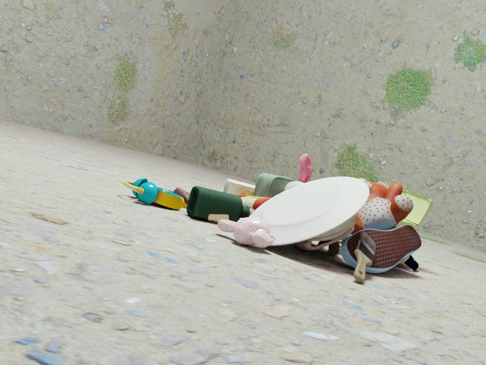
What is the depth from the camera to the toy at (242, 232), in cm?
84.5
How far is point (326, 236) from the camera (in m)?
0.936
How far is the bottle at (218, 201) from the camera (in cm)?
101.1
